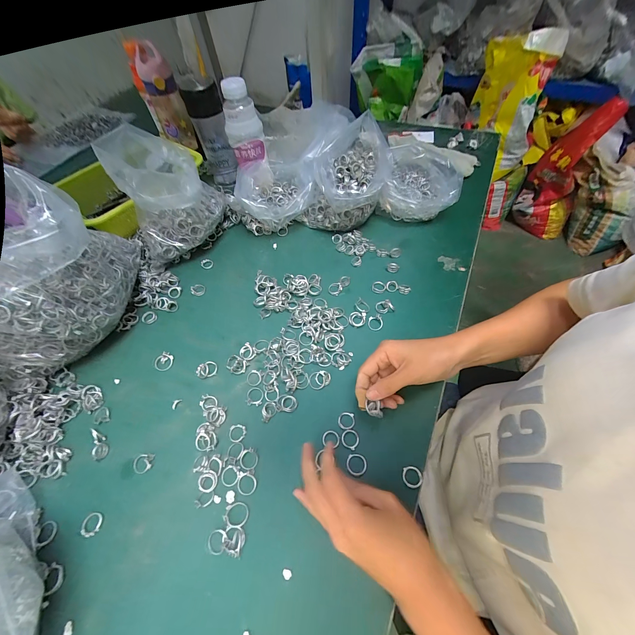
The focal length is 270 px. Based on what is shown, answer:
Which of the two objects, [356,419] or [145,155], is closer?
[356,419]

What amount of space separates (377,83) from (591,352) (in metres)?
1.756

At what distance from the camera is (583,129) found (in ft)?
3.774

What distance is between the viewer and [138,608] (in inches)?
10.11

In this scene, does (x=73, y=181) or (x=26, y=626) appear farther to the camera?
(x=73, y=181)

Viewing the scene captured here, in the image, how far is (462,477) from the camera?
0.883 ft

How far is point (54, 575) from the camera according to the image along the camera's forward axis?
0.273 metres

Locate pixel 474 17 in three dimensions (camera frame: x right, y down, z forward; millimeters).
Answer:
(716, -1372, 1250)

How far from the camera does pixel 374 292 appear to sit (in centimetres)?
44.0

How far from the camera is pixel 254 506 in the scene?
0.966 feet

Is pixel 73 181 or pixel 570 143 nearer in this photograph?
pixel 73 181

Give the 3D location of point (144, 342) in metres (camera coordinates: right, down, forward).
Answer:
(-0.263, 0.038, 0.416)

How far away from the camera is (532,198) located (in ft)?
4.621

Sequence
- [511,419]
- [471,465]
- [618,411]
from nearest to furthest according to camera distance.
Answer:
[618,411] → [511,419] → [471,465]

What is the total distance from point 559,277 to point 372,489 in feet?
5.406

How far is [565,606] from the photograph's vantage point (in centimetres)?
14.5

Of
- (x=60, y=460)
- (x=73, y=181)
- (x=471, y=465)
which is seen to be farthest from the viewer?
(x=73, y=181)

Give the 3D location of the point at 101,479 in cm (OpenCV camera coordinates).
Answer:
(-25.1, 18.8, 31.7)

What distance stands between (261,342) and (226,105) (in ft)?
1.330

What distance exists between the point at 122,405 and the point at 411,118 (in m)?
1.701

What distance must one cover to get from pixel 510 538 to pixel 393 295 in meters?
0.312

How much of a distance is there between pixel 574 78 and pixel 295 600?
200.2 centimetres

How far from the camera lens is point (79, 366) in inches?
15.57
